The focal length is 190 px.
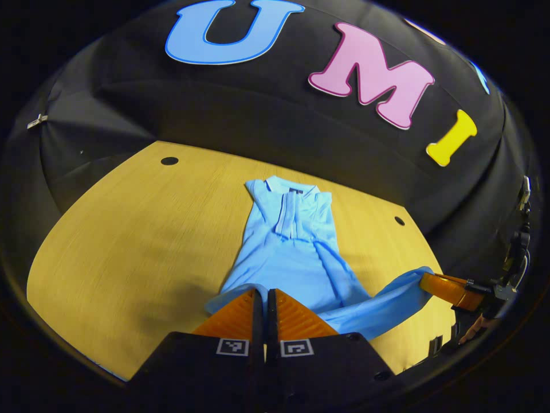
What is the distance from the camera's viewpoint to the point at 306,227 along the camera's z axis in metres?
0.385

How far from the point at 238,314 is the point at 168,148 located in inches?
24.46

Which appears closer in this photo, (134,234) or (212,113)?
(134,234)

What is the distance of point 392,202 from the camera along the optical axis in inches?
26.72

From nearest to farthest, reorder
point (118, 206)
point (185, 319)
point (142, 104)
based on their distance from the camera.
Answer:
point (185, 319) → point (118, 206) → point (142, 104)

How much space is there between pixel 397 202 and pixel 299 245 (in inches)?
23.19

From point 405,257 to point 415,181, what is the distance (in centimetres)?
36.5

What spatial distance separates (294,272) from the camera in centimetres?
30.3

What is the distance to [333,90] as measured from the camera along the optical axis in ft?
1.176

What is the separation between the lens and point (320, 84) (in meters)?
0.350

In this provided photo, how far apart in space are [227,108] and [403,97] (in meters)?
0.500

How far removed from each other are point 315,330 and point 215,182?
16.96 inches

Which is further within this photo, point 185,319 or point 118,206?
point 118,206

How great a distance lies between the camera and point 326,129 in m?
0.466

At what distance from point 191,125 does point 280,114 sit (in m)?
0.277

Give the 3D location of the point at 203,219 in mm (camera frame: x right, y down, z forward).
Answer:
(-138, 29, 338)

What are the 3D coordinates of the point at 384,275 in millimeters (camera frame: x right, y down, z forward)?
(253, 177, 346)

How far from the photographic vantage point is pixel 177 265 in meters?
0.247

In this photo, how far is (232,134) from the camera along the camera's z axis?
20.22 inches

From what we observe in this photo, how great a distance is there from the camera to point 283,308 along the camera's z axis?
104 millimetres

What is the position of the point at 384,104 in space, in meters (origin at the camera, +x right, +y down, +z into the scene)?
(0.299, -0.316, 0.363)

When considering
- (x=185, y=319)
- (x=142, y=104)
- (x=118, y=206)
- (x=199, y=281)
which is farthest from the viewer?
(x=142, y=104)

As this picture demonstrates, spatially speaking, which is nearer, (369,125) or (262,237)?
(262,237)
